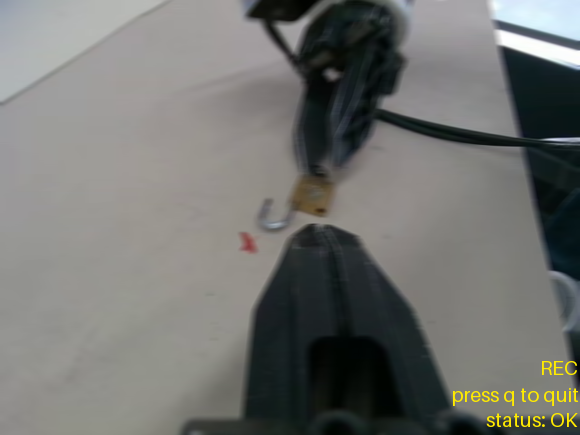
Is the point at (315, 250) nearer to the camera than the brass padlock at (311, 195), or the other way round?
The point at (315, 250)
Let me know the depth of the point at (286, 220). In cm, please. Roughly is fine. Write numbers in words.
Twenty-one centimetres
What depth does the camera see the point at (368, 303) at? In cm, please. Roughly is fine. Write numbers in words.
Six centimetres
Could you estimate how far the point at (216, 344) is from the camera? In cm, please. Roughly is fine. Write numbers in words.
Sixteen centimetres
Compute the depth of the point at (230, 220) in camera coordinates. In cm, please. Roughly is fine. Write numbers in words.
Twenty-one centimetres
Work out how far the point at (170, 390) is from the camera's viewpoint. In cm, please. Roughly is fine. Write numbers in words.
Fifteen centimetres
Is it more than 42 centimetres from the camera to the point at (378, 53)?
No
